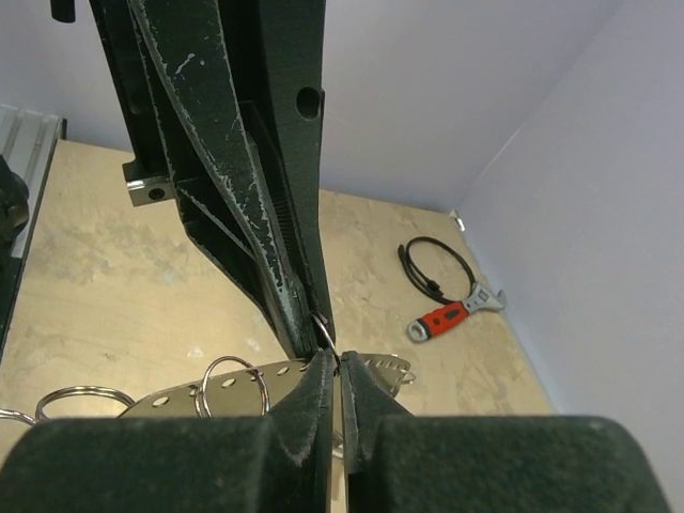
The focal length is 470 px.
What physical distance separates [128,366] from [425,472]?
513mm

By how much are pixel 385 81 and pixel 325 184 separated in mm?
217

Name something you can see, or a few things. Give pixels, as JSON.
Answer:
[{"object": "plate", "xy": [171, 401]}]

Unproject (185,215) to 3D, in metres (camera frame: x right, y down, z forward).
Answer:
(-0.061, -0.016, 0.181)

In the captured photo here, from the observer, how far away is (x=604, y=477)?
30 millimetres

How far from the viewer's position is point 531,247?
2.672 feet

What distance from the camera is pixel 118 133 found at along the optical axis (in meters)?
0.708

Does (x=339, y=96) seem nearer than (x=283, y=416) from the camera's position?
No

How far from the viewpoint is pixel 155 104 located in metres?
0.146

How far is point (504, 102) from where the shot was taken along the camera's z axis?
2.692ft

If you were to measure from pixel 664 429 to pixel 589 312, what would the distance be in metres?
0.183

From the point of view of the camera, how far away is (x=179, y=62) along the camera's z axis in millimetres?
124

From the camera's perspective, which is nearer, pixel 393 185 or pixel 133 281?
pixel 133 281

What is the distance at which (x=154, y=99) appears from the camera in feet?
0.473

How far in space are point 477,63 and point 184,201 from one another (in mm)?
696

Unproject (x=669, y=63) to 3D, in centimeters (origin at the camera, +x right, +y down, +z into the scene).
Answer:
(46.2, -27.2, 64.9)

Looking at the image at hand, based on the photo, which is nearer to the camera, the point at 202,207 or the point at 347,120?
the point at 202,207

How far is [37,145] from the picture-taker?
62.1 cm
